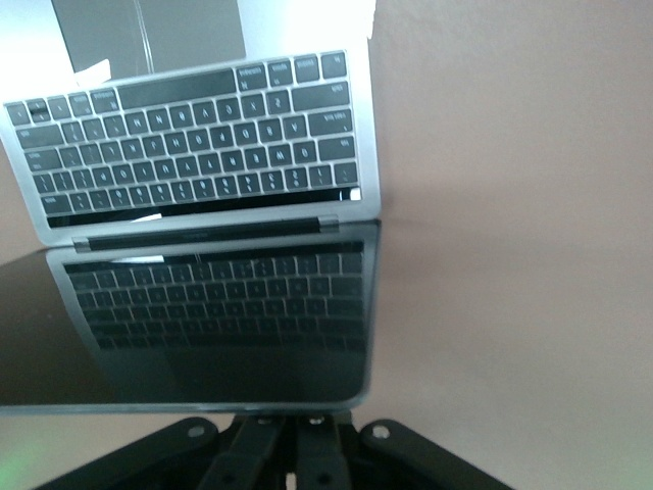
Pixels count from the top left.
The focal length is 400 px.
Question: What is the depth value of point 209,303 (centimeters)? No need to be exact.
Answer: I'd estimate 21 cm.

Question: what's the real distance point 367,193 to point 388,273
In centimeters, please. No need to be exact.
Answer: That's roughly 7 cm.

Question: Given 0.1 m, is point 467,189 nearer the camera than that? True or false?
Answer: False.

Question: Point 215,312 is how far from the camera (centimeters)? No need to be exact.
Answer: Maybe 20 cm.

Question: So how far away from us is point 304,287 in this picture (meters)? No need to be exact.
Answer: 0.21 m, roughly.

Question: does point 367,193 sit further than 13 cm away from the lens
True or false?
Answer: True.

